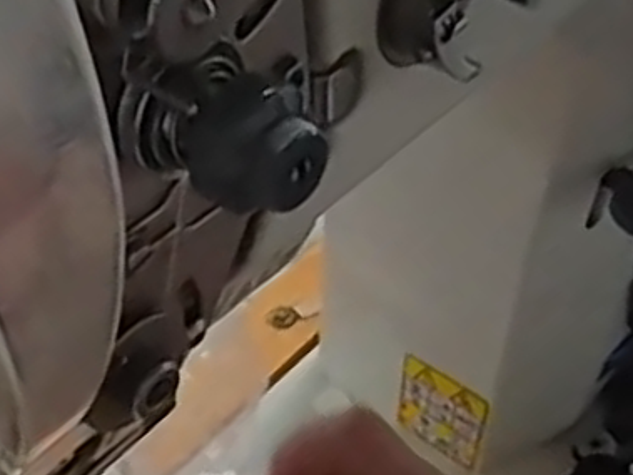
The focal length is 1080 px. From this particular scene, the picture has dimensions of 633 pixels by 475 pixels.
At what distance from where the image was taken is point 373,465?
302 mm

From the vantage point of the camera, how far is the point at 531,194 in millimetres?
428

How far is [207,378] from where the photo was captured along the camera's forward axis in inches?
20.14

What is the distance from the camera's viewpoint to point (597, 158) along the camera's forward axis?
1.375 ft

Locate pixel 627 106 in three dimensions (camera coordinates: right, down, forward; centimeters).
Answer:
(11.2, -4.7, 39.2)

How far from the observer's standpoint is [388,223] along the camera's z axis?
0.487 m

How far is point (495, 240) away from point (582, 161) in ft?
0.178

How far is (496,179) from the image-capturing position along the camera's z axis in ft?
1.420

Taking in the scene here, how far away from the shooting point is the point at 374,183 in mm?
476

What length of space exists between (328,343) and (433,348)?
0.076 metres

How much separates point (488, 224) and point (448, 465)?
16.1 cm

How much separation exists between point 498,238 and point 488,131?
5.5 centimetres

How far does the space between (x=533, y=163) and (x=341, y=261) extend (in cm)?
13.3

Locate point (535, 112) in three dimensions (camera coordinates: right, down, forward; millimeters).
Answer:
(80, -45, 396)

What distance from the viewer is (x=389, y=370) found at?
551 mm

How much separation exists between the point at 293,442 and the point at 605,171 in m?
0.191

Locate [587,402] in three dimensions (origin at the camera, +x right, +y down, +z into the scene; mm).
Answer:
(140, 85, 554)

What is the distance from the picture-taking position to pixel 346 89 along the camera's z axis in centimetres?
23.0
